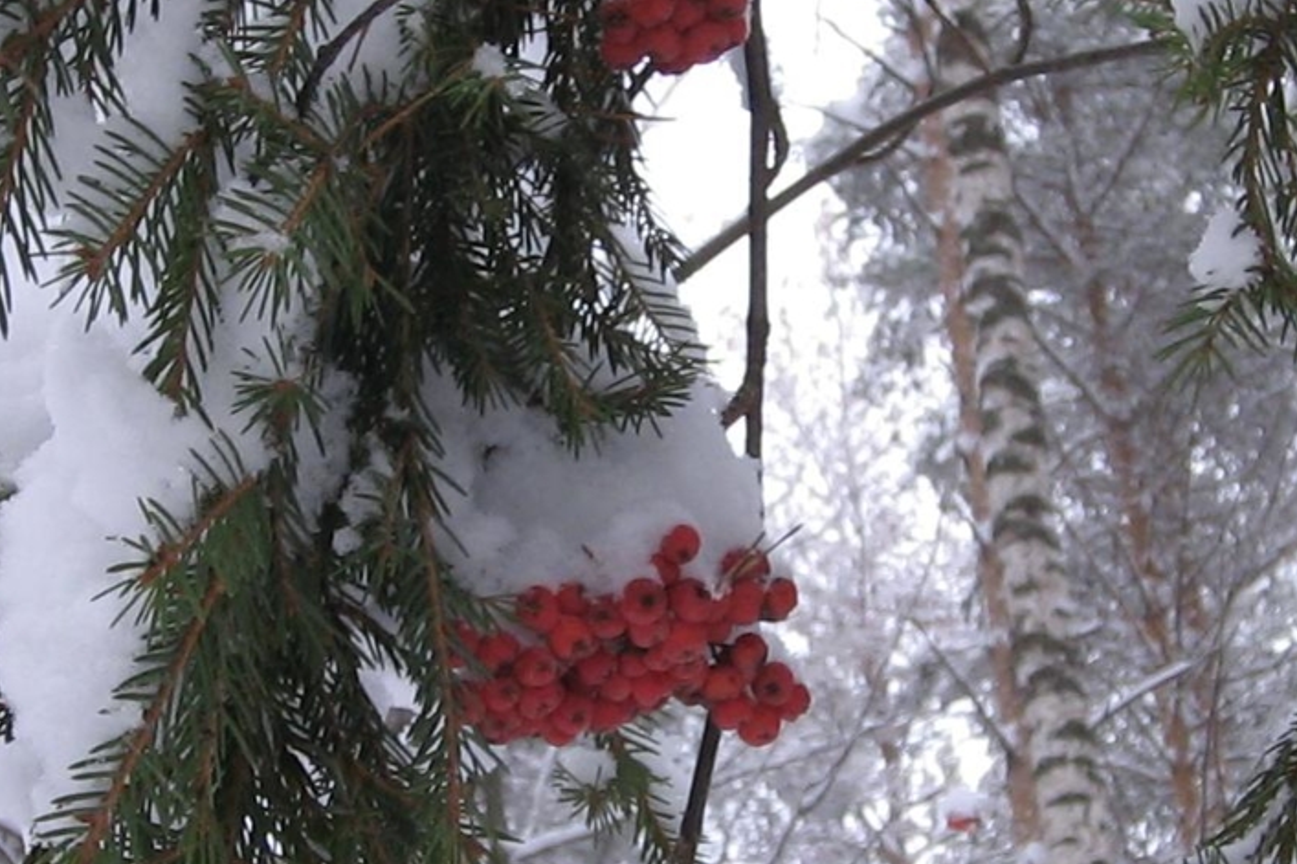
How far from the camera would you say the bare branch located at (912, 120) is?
Around 38.4 inches
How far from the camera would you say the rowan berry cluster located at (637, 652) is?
Around 34.1 inches
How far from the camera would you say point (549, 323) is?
Around 34.5 inches
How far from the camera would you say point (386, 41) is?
Around 33.5 inches
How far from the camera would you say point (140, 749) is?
Around 30.3 inches
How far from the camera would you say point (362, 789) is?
Around 33.6 inches
